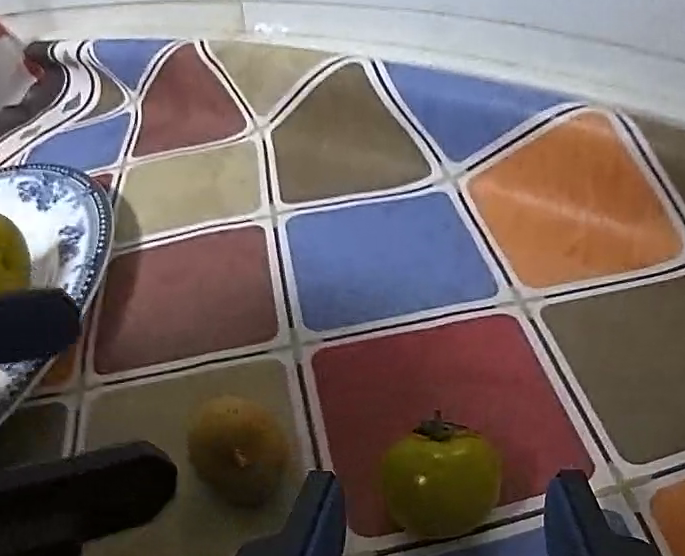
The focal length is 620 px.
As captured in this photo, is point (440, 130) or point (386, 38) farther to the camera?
point (386, 38)

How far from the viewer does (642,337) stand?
185 mm

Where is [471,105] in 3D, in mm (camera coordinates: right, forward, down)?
(51, 241, -71)

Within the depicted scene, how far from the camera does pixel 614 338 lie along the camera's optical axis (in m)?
0.186

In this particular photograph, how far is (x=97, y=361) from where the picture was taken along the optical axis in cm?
20.7

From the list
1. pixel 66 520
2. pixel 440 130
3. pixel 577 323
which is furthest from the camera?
pixel 440 130

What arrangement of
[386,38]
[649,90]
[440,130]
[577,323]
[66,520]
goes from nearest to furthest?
[66,520], [577,323], [649,90], [440,130], [386,38]

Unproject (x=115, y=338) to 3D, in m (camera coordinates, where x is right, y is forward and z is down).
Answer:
(-0.083, 0.214, 0.021)

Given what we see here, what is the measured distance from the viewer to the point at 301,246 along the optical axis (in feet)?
0.789

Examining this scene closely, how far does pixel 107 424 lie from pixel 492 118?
0.183 meters

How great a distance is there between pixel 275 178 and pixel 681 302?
0.181 m

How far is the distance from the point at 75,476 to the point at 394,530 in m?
0.085

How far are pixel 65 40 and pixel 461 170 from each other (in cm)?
30.6

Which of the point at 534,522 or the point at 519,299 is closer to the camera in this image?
the point at 534,522

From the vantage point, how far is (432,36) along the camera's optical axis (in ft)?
0.872

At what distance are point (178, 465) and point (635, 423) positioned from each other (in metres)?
0.135

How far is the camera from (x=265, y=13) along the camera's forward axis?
0.314m

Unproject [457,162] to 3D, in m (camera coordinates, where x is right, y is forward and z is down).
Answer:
(0.048, 0.255, -0.049)

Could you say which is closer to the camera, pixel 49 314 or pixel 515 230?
pixel 49 314

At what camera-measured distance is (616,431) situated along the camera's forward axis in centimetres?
16.0

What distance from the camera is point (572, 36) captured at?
0.762 ft

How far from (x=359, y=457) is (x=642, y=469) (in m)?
0.079

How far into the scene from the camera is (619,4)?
21.2cm
